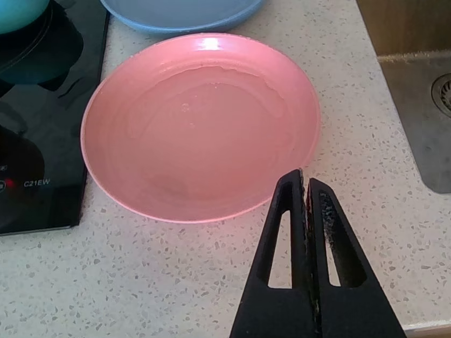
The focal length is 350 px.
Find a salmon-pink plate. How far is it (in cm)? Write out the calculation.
Location: (199, 140)
Edges: (81, 128), (320, 128)
Size in pixels = 320 − 81 = 239 px
Actual size ≈ 20.3 cm
Distance from the camera = focal length × actual size ÷ size in pixels = 350 × 20.3 ÷ 239 = 29.7 cm
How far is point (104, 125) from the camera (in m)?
0.314
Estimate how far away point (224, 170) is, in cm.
30.7
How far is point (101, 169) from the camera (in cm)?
28.5
